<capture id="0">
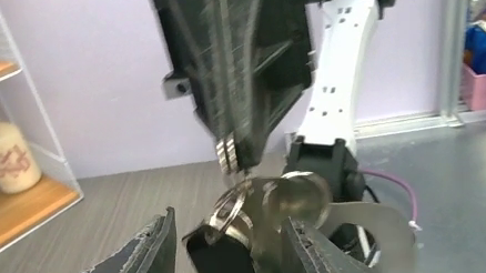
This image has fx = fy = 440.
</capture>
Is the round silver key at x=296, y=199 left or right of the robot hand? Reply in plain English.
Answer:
Looks like right.
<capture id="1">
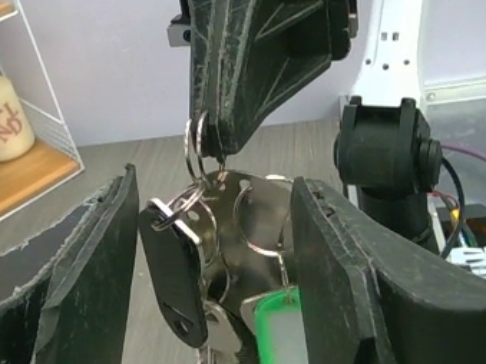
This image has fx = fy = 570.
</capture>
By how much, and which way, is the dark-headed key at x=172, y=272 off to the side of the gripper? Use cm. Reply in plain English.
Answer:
It comes to 1.3 centimetres left.
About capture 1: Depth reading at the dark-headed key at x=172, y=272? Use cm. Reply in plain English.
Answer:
15.3 centimetres or so.
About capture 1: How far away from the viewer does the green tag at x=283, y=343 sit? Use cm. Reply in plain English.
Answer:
About 15.3 centimetres.
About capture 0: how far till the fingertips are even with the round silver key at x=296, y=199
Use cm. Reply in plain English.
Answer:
0.8 centimetres more.
